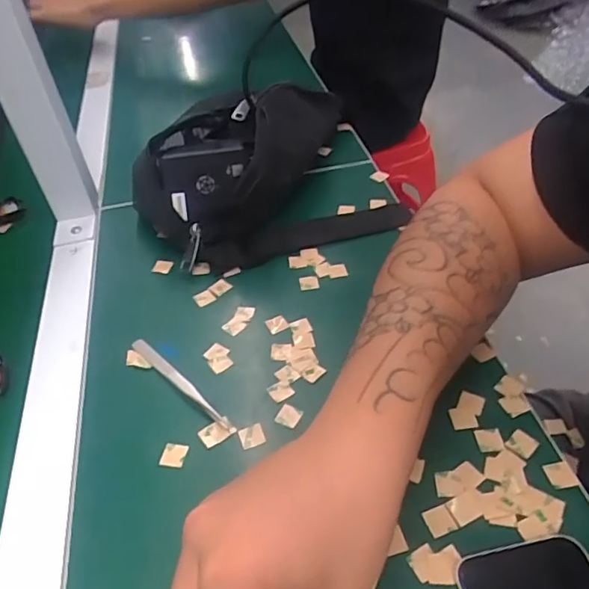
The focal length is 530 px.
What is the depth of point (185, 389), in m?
0.376
